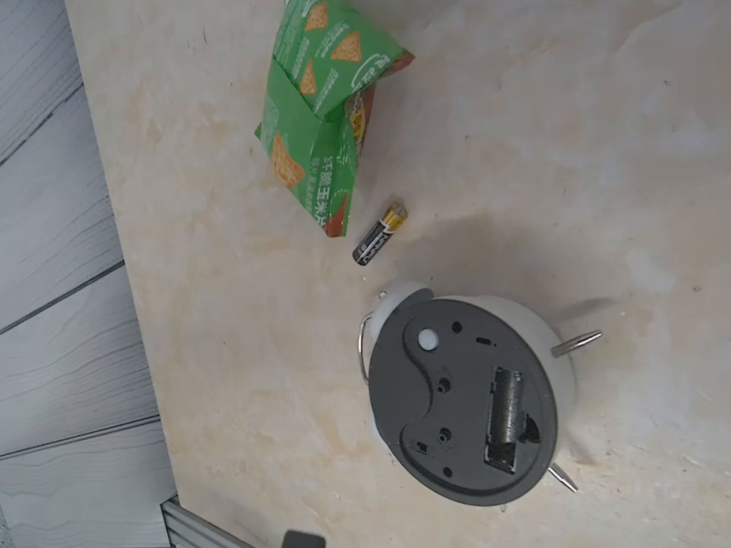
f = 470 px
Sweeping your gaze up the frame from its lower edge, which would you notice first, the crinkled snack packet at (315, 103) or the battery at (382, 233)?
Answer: The battery
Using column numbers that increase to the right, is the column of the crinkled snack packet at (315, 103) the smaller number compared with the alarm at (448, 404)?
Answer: Yes
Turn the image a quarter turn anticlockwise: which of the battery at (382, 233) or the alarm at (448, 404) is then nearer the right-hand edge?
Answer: The alarm
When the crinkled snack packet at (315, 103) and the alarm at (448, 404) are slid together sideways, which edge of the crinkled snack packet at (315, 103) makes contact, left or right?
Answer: Right
